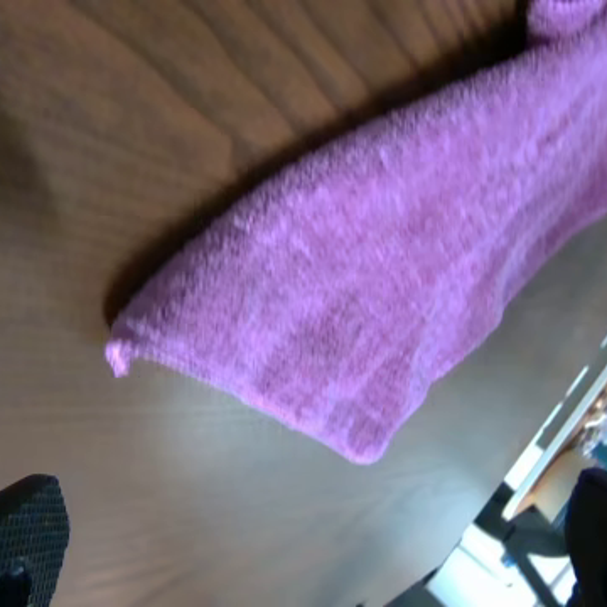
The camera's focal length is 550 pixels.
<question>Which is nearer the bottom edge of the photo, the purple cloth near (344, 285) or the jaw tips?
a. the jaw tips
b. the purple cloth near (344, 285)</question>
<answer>a</answer>
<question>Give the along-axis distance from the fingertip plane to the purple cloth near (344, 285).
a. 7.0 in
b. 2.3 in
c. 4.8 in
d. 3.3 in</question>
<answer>c</answer>
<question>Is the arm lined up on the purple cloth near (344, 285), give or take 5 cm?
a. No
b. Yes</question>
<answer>b</answer>
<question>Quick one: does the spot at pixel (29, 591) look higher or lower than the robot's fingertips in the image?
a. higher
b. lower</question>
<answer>b</answer>
